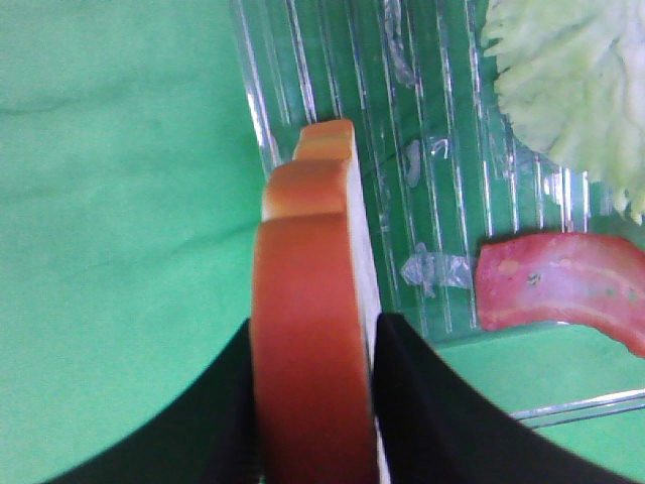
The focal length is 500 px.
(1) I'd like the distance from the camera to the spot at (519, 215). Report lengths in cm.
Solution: ~21.5 centimetres.
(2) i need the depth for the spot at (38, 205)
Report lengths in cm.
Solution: ~20.7 centimetres.
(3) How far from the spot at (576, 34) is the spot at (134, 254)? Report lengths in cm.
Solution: ~19.1 centimetres.
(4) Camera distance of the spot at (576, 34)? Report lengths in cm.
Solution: ~17.5 centimetres.
